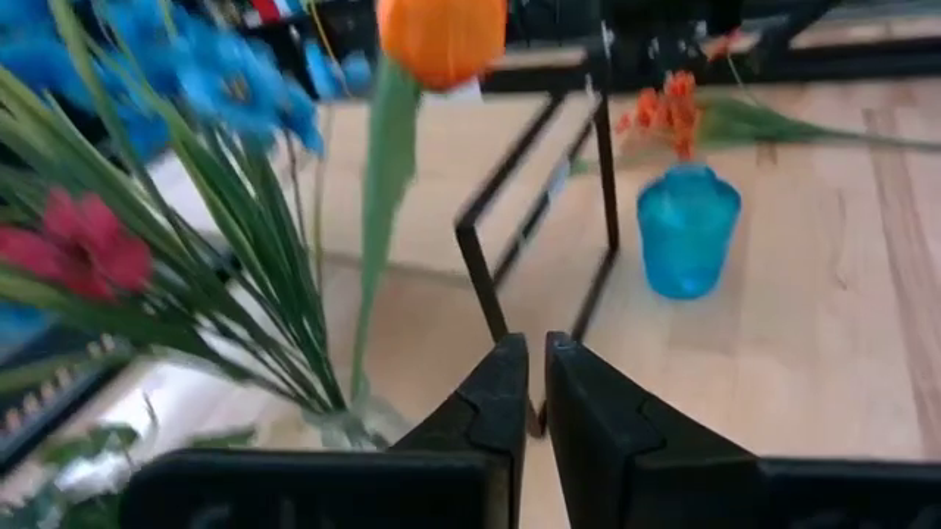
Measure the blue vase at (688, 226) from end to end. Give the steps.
Actual span ≈ 10.5 cm
Edge pixels: (688, 165), (688, 299)
Span in the image = 299 - 165 = 134 px
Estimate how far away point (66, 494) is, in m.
0.275
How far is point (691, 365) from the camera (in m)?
0.336
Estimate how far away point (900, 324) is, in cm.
32.2
